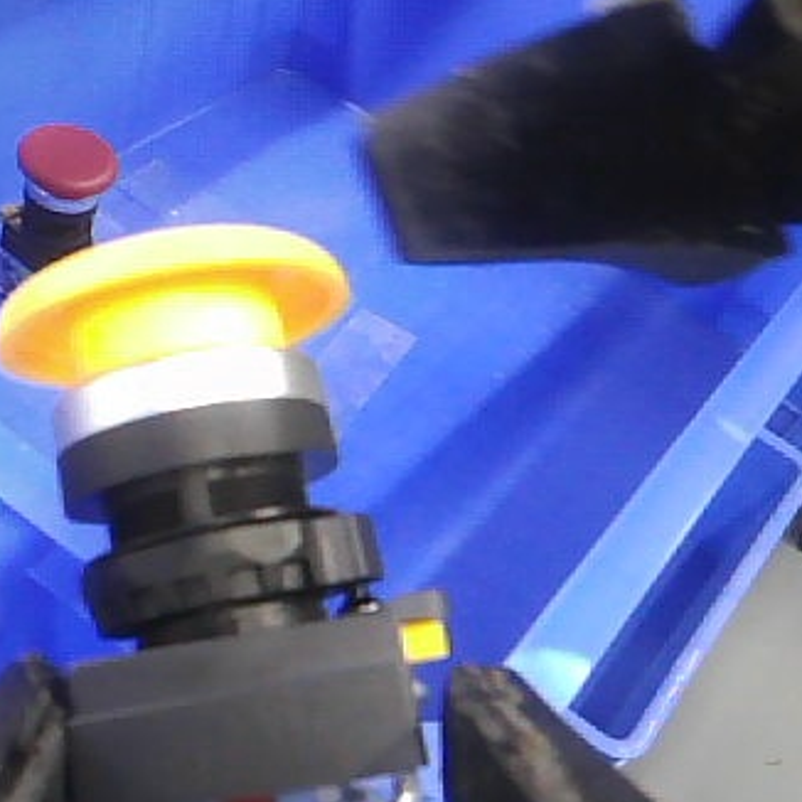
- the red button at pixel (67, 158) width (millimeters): 36
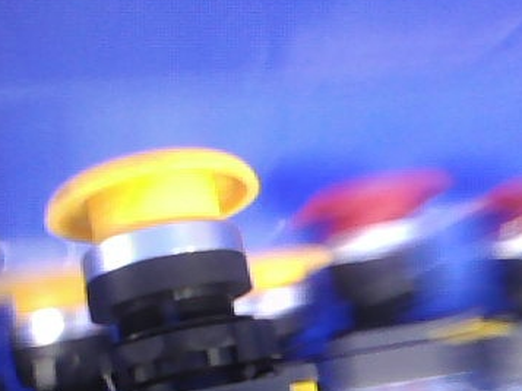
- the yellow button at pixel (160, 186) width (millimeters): 11
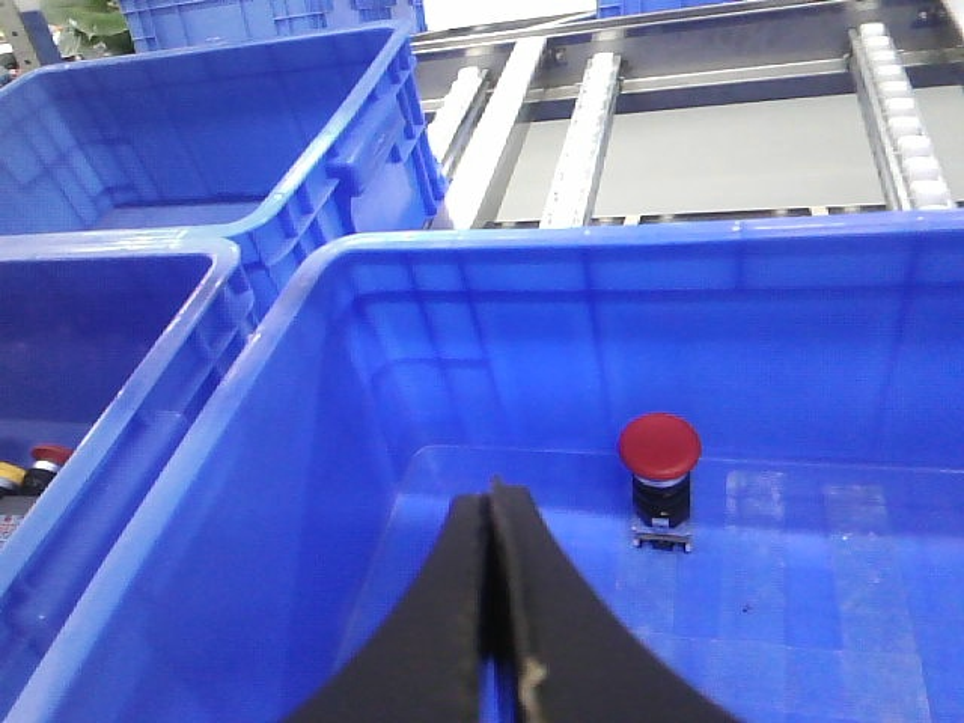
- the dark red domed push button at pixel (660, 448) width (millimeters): 32
